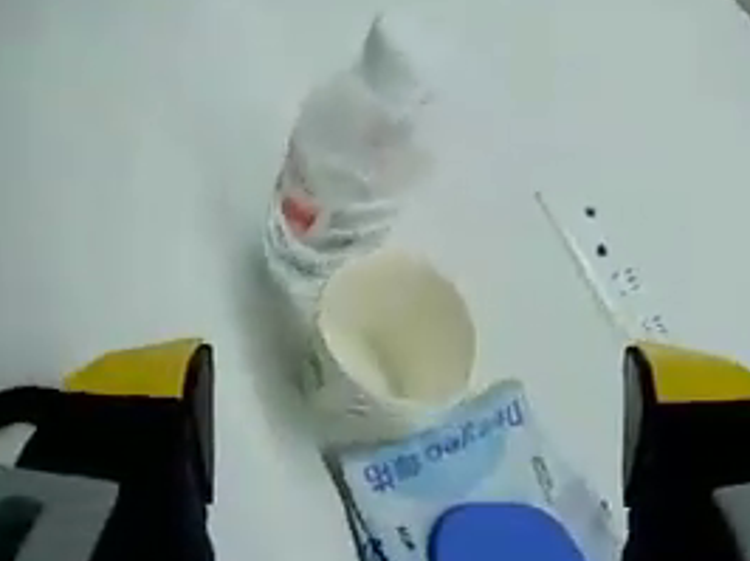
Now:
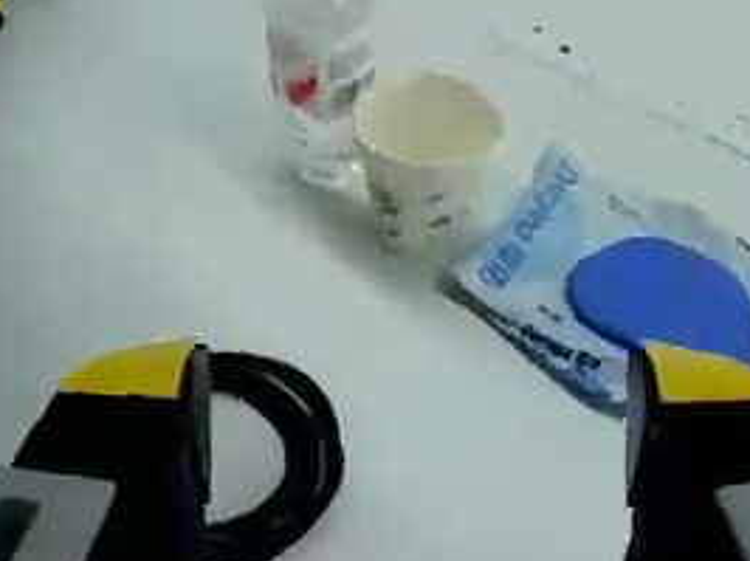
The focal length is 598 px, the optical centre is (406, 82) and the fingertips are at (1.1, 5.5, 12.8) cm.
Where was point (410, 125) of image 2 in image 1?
[376, 316]
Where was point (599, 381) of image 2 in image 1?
out of view
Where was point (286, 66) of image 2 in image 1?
[294, 185]
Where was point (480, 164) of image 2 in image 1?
[419, 408]
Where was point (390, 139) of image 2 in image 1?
[345, 326]
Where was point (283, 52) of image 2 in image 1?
[297, 174]
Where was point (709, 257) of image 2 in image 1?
out of view
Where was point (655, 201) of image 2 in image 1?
[575, 481]
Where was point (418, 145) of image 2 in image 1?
[371, 345]
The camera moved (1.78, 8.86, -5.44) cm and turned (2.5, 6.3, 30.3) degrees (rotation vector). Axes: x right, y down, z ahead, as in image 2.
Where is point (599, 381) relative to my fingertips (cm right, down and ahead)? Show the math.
Match in image 1: out of view, so can't triangulate
Estimated depth ≈ 24.1 cm
Right of the camera ≈ 8.9 cm
Down from the camera ≈ 13.9 cm
From the fingertips = (right, down, depth) − fingertips = (8.9, 13.9, 24.1) − (1.1, 5.5, 12.8) = (7.8, 8.4, 11.3) cm
Would the fingertips close on that exact spot? no
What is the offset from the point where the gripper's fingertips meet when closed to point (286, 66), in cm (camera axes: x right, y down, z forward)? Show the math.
Match in image 1: (294, 185)
Lens distortion: small
With the camera's turn undone = (294, 185) rotated by (-2.5, -6.3, -30.3) degrees = (303, 275)
Shift in y = 275 − 66 = 209 px
Pixels from centre = 275 − 82 = 193 px
Depth = (focal length × move down − pixels from centre × move ahead) ÷ shift = (598 × 8.86 − 193 × (-5.44)) ÷ 209 = (5298.28 − (-1049.92)) ÷ 209 = 6348.2 ÷ 209 = 30.4 cm
Right of the camera = (x − centre x) × depth ÷ focal length = (286 − 406) × 30.4 ÷ 598 = -6.1 cm
Down from the camera = (y − centre y) × depth ÷ focal length = (66 − 82) × 30.4 ÷ 598 = -0.8 cm
From the fingertips = (right, down, depth) − fingertips = (-6.1, -0.8, 30.4) − (1.1, 5.5, 12.8) = (-7.2, -6.3, 17.6) cm
Would the fingertips close on that exact spot? no
